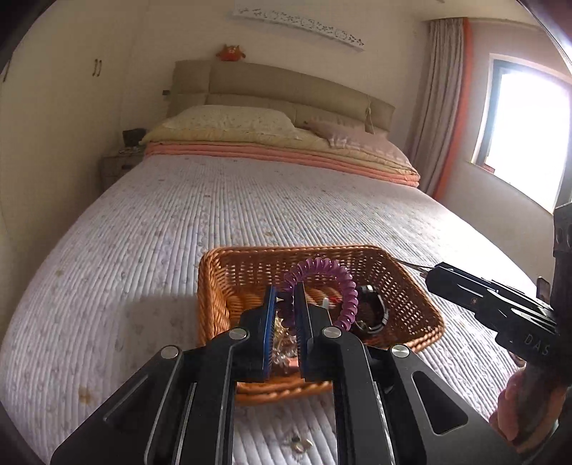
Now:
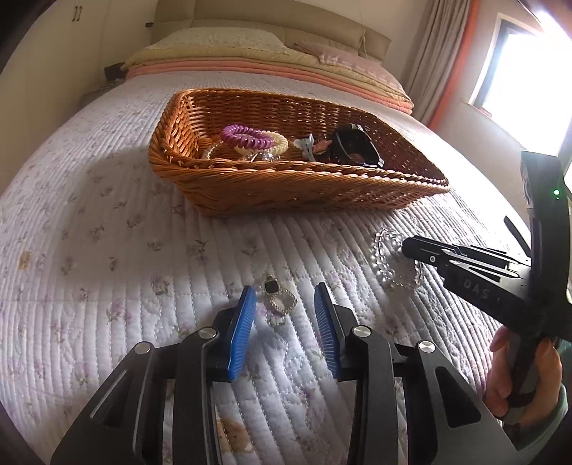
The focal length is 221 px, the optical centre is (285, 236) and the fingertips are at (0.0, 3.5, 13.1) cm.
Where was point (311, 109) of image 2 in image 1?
[327, 257]
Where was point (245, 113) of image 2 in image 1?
[267, 268]
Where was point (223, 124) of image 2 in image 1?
[247, 280]
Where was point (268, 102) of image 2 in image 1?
[288, 259]
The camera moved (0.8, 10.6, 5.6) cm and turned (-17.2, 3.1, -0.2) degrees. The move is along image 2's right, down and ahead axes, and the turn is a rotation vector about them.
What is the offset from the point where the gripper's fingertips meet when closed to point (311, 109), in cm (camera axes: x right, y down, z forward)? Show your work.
Same point in image 1: (327, 257)
Lens distortion: too large to triangulate
Estimated depth ~ 25.8 cm
Right of the camera ~ 3.5 cm
Down from the camera ~ -16.9 cm
From the fingertips = (right, down, depth) - fingertips = (3.5, -16.9, 25.8) - (0.0, 3.5, 13.1) = (3.5, -20.4, 12.7) cm
Between the fingers? no
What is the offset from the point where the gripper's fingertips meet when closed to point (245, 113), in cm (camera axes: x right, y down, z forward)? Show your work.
Same point in image 1: (267, 268)
Lens distortion: too large to triangulate
Estimated depth ~ 23.2 cm
Right of the camera ~ -4.9 cm
Down from the camera ~ -14.8 cm
From the fingertips = (right, down, depth) - fingertips = (-4.9, -14.8, 23.2) - (0.0, 3.5, 13.1) = (-4.9, -18.3, 10.1) cm
Between the fingers? no
